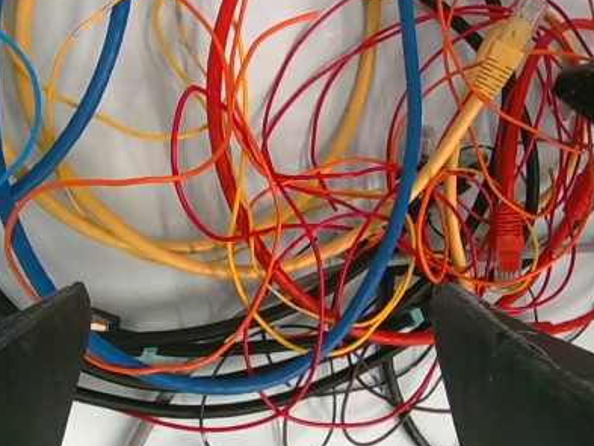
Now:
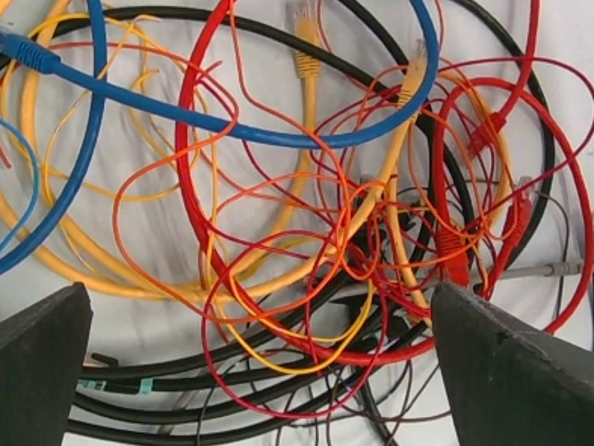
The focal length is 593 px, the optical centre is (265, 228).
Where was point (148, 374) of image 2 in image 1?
[153, 341]
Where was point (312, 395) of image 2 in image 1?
[332, 371]
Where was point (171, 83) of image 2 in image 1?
out of view
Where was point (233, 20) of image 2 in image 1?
out of view
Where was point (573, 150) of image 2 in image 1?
out of view
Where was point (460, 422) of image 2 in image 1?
on the gripper
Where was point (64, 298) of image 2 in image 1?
on the gripper
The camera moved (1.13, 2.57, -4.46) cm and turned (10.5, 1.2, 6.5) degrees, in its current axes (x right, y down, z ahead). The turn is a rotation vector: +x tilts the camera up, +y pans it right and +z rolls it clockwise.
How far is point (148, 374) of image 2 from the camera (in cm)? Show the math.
In image 1: (153, 341)
Lens distortion: small
Corrected for the turn = (153, 341) rotated by (-10.5, -1.2, -6.5) degrees = (154, 473)
Shift in y = 473 - 374 = 99 px
Pixels from centre = 473 - 228 = 245 px
Depth = (focal length · move down - pixels from centre · move ahead) / shift = (593 · 2.57 - 245 · (-4.46)) / 99 = (1524.01 - (-1092.7)) / 99 = 2616.71 / 99 = 26.4 cm
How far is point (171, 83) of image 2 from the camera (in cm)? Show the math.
In image 1: out of view, so can't triangulate
Depth by eye ≈ 30.1 cm
